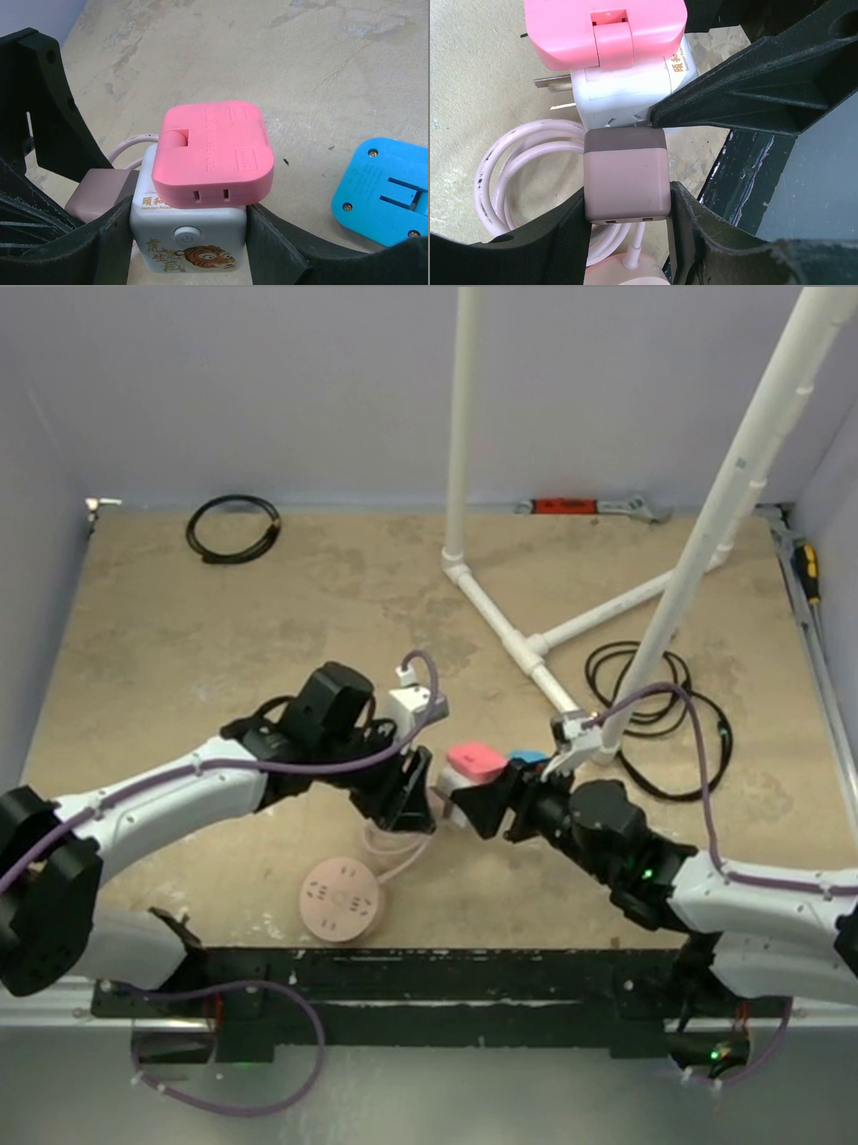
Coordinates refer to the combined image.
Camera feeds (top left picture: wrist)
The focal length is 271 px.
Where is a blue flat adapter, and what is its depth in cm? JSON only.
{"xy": [397, 186], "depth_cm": 16.2}
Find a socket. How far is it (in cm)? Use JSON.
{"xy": [189, 240], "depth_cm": 12.6}
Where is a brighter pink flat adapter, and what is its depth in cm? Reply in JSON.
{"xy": [211, 155], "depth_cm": 12.1}
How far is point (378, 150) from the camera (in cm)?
17.5
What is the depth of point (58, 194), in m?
0.405
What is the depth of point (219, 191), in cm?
11.3
